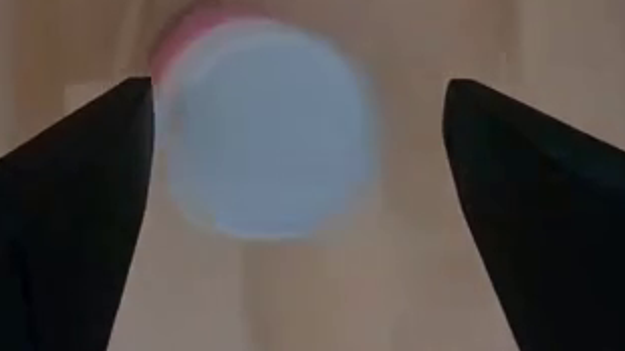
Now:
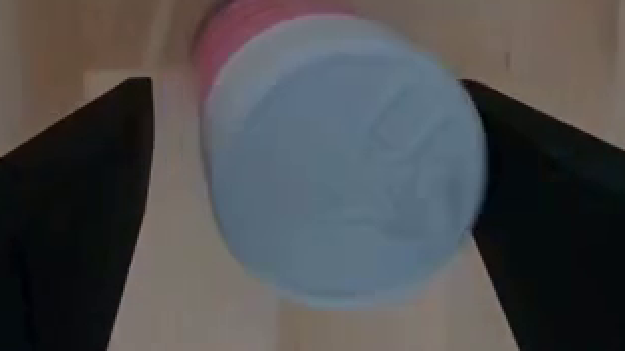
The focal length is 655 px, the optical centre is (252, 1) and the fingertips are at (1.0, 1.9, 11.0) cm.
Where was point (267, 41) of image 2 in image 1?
[219, 51]
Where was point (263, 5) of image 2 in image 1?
[213, 20]
